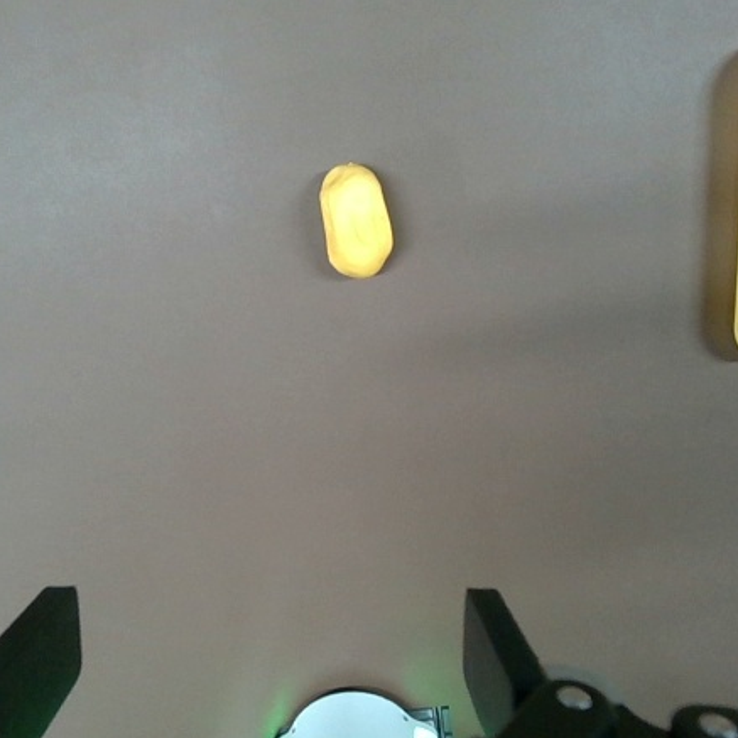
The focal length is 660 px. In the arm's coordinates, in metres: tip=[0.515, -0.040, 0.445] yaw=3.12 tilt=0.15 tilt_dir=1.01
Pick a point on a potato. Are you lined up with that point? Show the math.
Potato: pixel (352, 198)
Where the gripper would land: (339, 349)
Offset right in the picture ≈ 0.013 m
Offset up in the picture ≈ 0.127 m
Picture right, in the arm's axes = (cos(yaw), sin(yaw)) = (cos(3.12), sin(3.12)) = (-1.000, 0.022)
Picture up, in the arm's axes = (-sin(yaw), cos(yaw)) = (-0.022, -1.000)
Move = offset right · picture right + offset up · picture up = 0.013 · (-1.000, 0.022) + 0.127 · (-0.022, -1.000) = (-0.016, -0.127) m
Goal = tip + move = (0.515, -0.040) + (-0.016, -0.127) = (0.499, -0.167) m
Distance to move = √((-0.016)² + (-0.127)²) = 0.128 m
Lined up (within 0.02 m)? 0.128 ≥ 0.02, so no
